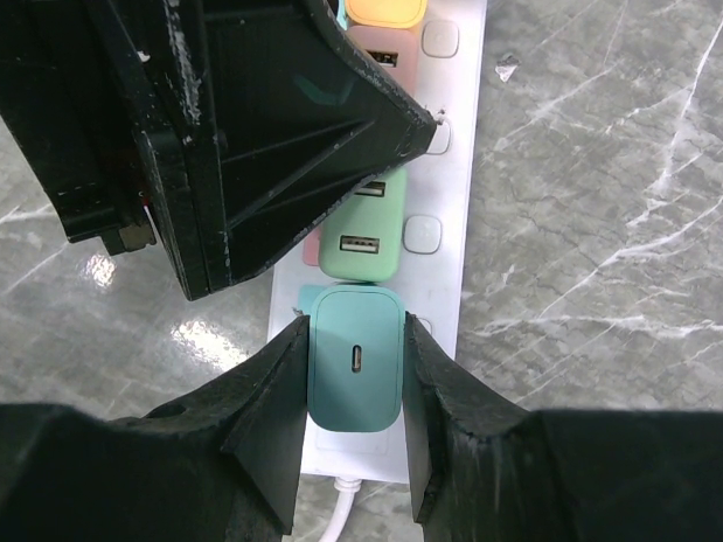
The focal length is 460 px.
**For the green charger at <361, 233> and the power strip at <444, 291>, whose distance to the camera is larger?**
The power strip

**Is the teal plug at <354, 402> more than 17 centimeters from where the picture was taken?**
No

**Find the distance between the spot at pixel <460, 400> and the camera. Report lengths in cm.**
8.1 centimeters

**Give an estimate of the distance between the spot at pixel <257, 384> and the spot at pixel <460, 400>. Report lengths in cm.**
3.9 centimeters

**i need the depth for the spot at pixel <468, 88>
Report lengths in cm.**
19.1 centimeters

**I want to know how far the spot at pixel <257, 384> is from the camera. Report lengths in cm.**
9.1 centimeters

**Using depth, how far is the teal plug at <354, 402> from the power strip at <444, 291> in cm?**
6.9 centimeters

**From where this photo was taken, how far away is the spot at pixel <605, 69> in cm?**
22.0 centimeters

